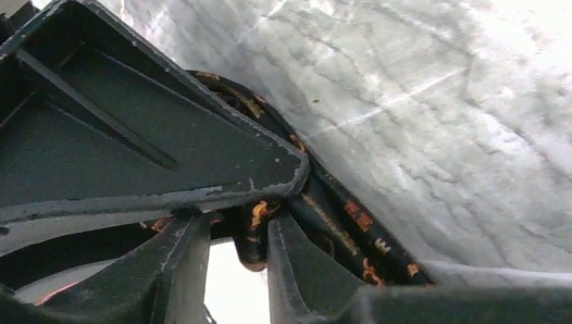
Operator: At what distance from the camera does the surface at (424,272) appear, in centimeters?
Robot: 12.1 centimeters.
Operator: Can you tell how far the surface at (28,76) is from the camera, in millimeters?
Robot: 117 millimeters.
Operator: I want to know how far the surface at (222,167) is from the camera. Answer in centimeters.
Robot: 12.7 centimeters.
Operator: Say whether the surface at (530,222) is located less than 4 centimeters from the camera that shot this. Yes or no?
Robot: No.
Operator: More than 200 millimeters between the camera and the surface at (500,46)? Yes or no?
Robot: No.
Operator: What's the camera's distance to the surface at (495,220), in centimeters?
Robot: 9.7 centimeters.
